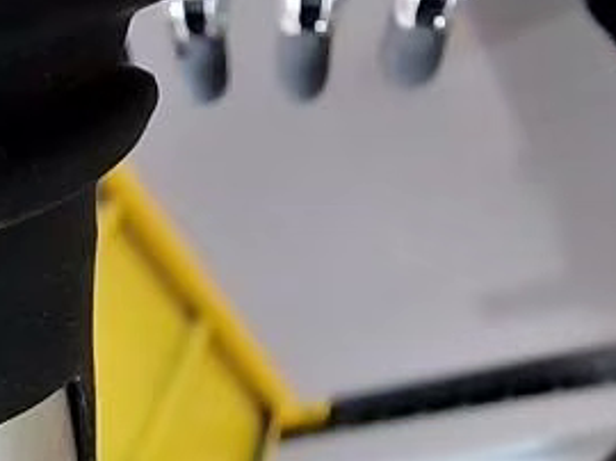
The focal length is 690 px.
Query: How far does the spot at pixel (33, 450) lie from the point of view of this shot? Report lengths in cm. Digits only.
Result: 7.9
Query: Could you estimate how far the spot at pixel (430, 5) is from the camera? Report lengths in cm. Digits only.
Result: 16.8
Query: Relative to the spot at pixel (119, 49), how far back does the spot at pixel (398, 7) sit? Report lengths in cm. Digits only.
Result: 10.8
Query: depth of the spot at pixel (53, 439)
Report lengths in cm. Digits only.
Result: 8.1
